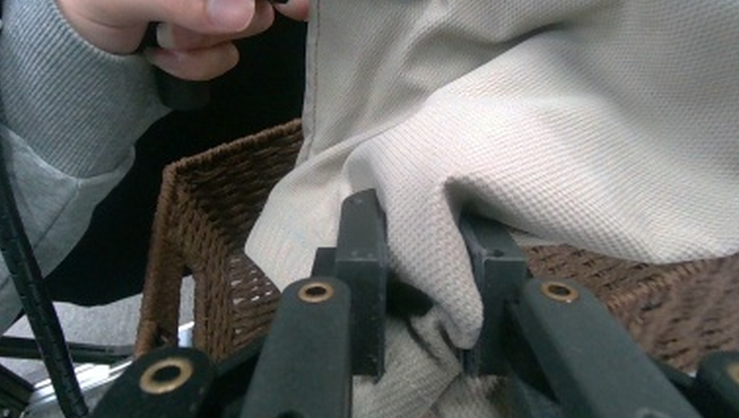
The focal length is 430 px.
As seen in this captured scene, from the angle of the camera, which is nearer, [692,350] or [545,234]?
[545,234]

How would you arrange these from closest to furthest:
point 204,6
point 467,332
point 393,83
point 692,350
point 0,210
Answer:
1. point 467,332
2. point 393,83
3. point 204,6
4. point 0,210
5. point 692,350

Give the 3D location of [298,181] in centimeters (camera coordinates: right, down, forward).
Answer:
(-2.7, -1.0, 16.2)

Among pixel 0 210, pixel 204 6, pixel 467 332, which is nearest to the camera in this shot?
pixel 467 332

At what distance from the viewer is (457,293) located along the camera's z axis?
0.240ft

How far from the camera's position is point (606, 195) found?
78mm

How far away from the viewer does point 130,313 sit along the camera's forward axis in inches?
51.70

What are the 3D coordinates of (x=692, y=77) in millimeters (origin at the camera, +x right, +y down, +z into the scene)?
(63, -25, 81)

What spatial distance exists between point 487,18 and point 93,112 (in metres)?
0.174

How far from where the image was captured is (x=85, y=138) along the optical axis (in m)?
0.196

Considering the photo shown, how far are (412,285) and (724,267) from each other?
194 millimetres

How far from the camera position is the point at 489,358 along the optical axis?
0.078 metres

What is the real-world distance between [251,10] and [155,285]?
17.4cm

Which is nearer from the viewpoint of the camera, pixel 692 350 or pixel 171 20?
pixel 171 20

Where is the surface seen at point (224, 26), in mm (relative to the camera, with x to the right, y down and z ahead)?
(-52, -65, 150)

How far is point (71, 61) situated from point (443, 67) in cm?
15.2

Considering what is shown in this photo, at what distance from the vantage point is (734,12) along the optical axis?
7.4cm

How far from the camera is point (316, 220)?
0.142 metres

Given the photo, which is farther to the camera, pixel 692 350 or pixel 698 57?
pixel 692 350

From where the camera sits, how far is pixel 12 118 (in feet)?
0.604

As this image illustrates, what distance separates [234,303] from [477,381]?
1.060ft

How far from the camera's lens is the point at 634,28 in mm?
84
